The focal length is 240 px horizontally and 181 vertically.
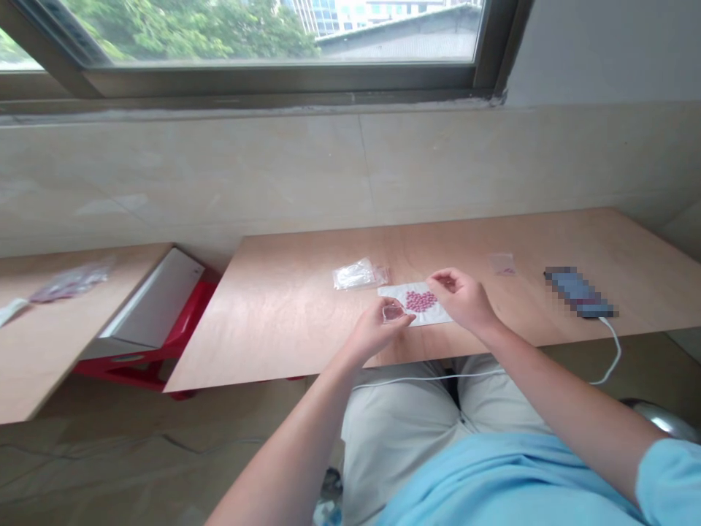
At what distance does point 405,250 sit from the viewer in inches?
25.47

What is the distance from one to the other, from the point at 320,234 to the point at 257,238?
182 millimetres

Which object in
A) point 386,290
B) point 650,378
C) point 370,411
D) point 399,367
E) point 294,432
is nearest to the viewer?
point 294,432

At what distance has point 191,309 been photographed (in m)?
0.813

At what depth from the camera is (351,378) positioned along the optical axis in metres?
0.334

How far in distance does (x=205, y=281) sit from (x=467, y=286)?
0.864 metres

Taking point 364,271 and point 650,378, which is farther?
point 650,378

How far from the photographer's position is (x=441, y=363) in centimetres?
54.5

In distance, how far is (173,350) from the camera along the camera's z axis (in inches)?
29.03

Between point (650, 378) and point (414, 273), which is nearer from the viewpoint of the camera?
point (414, 273)

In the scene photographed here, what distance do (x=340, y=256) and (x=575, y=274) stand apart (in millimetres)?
606

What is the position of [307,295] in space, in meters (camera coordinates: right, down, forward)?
(-0.094, 0.100, 0.589)

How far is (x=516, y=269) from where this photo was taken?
526 mm

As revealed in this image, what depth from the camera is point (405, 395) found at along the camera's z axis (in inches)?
15.73

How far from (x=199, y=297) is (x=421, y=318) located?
697 millimetres

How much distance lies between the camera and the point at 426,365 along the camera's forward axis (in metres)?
0.498

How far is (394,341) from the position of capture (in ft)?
1.483

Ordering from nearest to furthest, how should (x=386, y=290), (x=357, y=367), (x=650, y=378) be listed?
(x=357, y=367)
(x=386, y=290)
(x=650, y=378)

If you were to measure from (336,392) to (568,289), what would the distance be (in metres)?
0.545

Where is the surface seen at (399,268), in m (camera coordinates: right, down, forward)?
(0.126, 0.019, 0.597)

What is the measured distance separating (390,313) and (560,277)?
17.08 inches

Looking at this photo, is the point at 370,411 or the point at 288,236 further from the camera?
the point at 288,236

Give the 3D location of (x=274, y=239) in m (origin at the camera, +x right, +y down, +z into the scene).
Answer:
(-0.212, -0.091, 0.773)
